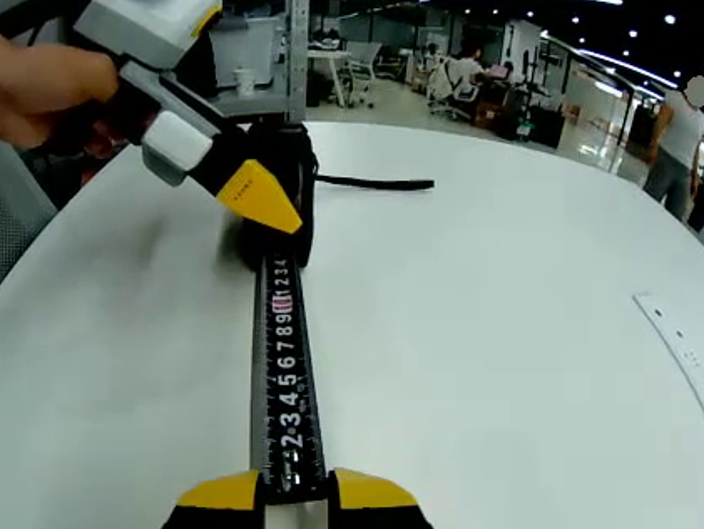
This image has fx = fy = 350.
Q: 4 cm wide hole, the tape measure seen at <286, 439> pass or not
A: Yes.
